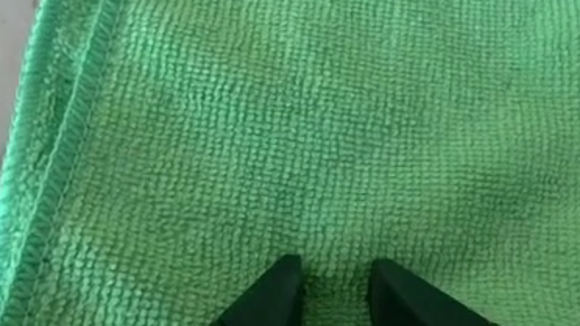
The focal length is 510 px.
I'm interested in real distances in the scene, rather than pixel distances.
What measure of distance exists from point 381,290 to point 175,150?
1.97 inches

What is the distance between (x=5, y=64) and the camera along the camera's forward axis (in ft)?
0.34

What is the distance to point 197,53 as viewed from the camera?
0.364ft

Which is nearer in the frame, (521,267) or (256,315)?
(256,315)

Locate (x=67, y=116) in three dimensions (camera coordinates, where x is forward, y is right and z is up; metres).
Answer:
(0.104, -0.045, 0.009)

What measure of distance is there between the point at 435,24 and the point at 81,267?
9.1 cm

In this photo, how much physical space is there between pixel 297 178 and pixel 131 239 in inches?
1.38

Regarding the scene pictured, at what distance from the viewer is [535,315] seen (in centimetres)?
9.8

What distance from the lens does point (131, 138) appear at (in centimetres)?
10.5

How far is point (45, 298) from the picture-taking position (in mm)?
93

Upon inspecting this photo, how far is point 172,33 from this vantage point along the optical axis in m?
0.11

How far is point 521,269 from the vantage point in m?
0.10

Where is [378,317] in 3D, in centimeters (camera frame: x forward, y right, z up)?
(9.4, 1.7, -2.9)

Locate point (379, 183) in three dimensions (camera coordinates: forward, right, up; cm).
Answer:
(10.5, 1.9, -0.4)

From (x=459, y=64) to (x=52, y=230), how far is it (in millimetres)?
92

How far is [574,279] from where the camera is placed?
0.10 metres

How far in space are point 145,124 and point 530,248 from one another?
84 millimetres

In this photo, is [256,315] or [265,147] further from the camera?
[265,147]

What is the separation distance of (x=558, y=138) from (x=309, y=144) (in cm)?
5.4

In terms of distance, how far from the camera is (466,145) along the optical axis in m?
0.11
